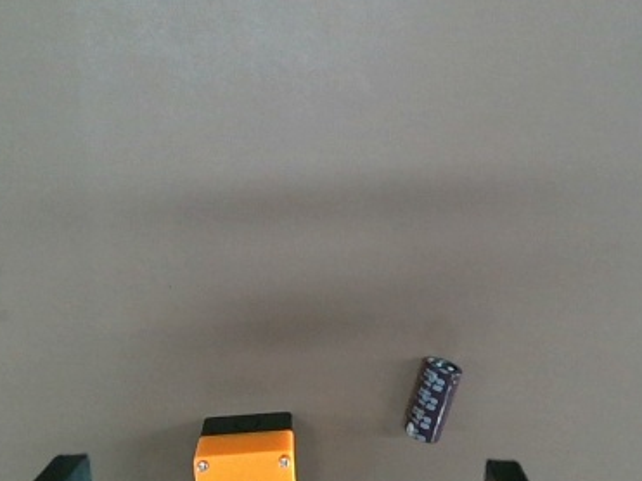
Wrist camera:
From where the picture was taken, the spot at pixel (473, 284) is about 532 mm away.
Measured from the camera, the spot at pixel (627, 6) is 491 mm away.
Measured from the camera, the spot at pixel (483, 423) is 560 mm away.
From where the picture was taken, the spot at pixel (4, 227) is about 501 mm away.
Measured from the camera, the spot at pixel (315, 282) is 524 mm away.
